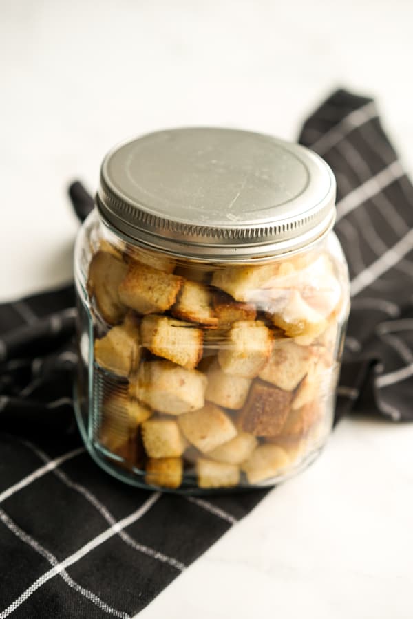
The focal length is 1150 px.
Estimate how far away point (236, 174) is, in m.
0.520
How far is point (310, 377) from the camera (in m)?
0.526
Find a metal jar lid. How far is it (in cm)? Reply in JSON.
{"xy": [216, 193], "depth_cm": 50.3}
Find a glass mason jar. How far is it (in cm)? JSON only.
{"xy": [210, 310], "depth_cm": 49.9}
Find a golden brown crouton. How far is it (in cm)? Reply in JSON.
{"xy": [107, 285], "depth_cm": 51.6}
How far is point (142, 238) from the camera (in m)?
0.493
